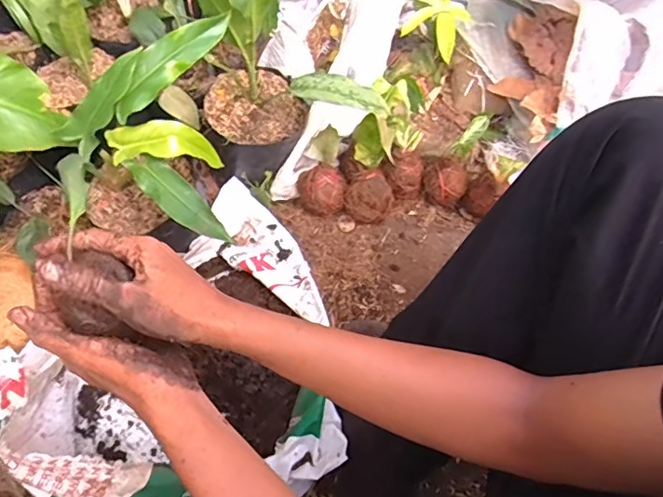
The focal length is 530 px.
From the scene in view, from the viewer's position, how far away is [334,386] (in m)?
0.410

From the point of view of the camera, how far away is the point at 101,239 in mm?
407

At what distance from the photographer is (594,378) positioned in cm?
36.1

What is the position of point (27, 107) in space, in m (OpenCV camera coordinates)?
(-0.358, -0.166, 0.607)

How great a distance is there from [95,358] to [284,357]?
138 millimetres

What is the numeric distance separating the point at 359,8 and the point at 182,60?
1.279 ft

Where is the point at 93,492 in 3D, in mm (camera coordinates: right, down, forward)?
(-235, 241, 511)

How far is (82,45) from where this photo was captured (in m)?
0.720

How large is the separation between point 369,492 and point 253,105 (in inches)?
22.09

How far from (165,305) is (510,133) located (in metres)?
0.703

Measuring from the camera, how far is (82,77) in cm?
80.0

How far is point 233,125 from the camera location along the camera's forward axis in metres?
0.786

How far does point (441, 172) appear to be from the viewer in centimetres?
80.9

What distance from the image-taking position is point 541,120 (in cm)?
80.4

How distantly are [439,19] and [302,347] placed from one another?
0.694 m

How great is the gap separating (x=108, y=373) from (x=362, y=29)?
0.720 m

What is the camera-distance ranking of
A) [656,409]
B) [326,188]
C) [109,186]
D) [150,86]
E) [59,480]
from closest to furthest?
[656,409], [59,480], [150,86], [109,186], [326,188]

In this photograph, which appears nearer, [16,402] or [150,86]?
[16,402]

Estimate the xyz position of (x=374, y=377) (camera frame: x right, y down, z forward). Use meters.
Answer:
(0.033, 0.098, 0.402)

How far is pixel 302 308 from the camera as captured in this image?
0.696 meters

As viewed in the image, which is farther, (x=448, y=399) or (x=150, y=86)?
(x=150, y=86)

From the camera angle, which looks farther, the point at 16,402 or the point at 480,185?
the point at 480,185

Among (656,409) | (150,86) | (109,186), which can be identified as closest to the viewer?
(656,409)
